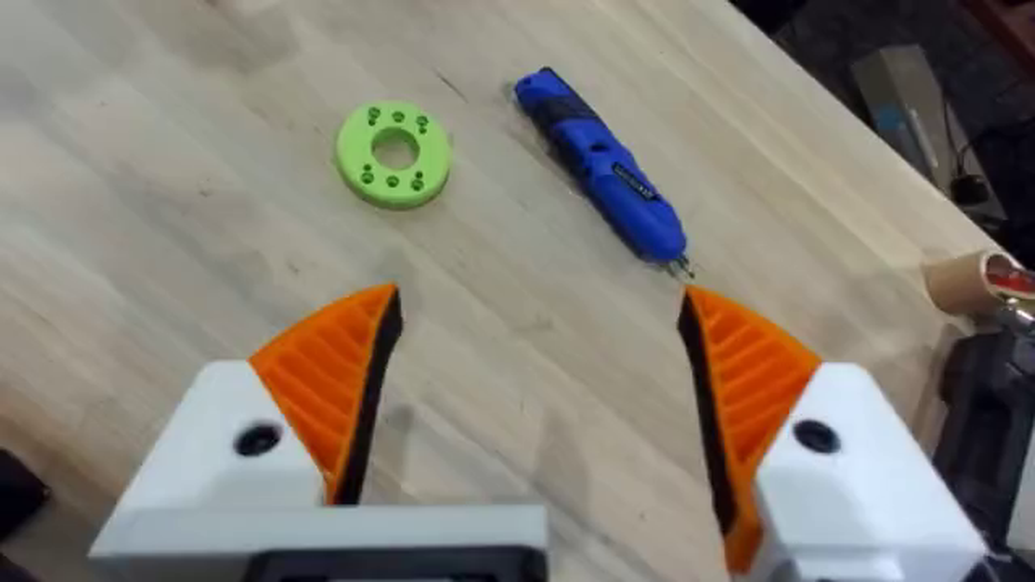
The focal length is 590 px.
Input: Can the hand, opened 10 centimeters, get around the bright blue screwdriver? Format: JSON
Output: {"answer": true}
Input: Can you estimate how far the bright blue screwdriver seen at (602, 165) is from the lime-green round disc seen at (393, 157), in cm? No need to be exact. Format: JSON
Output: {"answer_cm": 17}
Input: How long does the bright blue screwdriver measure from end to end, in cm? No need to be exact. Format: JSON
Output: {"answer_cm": 22}
